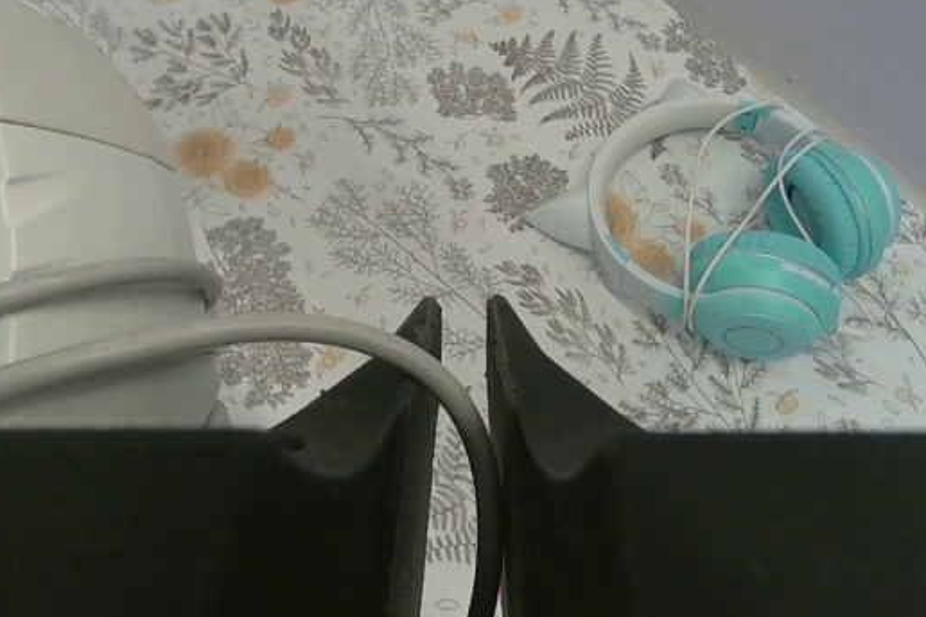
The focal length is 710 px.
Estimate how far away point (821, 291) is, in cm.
38.8
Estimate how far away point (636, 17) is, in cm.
57.1
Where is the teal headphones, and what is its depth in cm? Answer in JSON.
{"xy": [761, 295], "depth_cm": 38.6}
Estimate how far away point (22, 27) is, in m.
0.12
